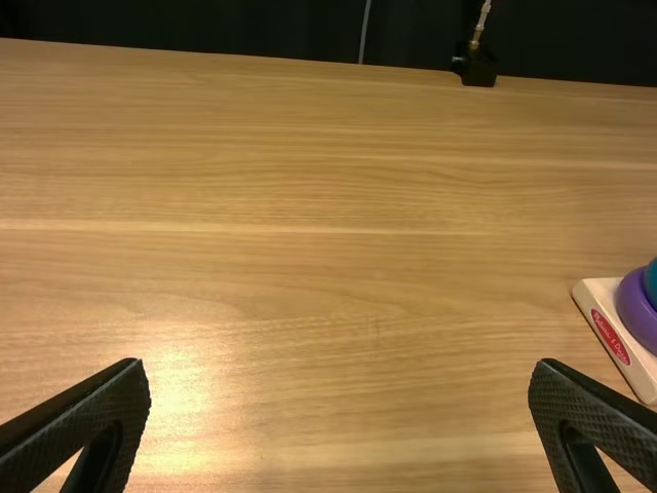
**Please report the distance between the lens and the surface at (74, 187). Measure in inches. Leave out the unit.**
12.5

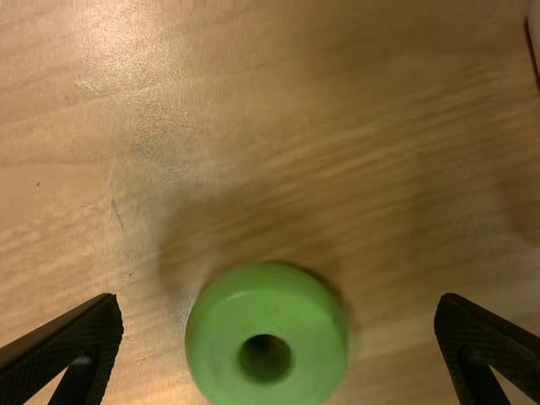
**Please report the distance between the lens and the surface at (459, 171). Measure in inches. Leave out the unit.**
4.2

